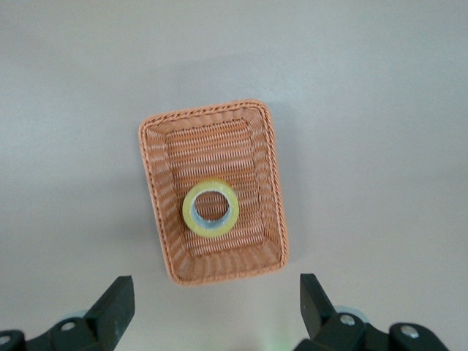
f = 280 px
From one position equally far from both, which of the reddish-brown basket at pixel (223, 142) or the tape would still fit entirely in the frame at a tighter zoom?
the tape
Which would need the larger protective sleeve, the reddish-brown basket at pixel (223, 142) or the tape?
the reddish-brown basket
